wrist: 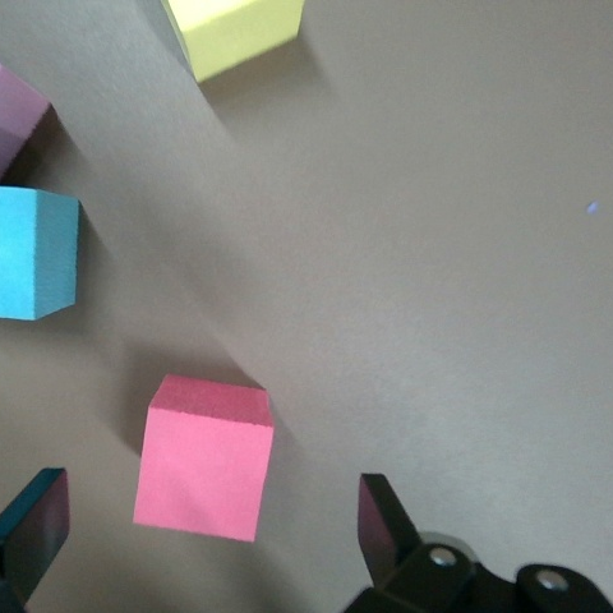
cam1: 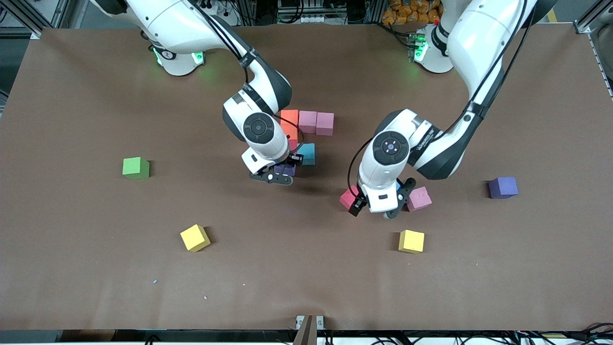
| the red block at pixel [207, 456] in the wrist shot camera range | 23.2 cm |
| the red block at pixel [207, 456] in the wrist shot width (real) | 5.9 cm |
